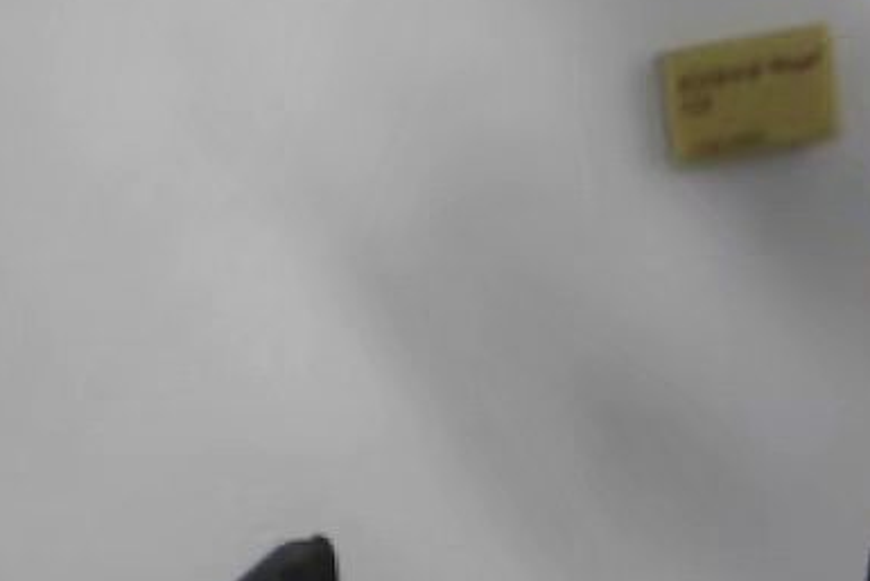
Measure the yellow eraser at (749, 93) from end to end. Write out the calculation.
Real span: about 3.2 cm
Opposite edges: (665, 107), (832, 81)
Apparent span = sqrt((832 - 665)^2 + (107 - 81)^2) = 169 px
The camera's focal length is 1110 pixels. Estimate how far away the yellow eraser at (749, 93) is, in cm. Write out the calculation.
Distance = focal length * real span / apparent span = 1110 * 3.2 / 169 = 21.0 cm
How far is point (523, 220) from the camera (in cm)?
22.1
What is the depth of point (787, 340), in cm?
23.0
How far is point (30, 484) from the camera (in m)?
0.227
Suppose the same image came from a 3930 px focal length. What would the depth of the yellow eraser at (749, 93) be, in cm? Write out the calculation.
Distance = focal length * real span / apparent span = 3930 * 3.2 / 169 = 74.4 cm
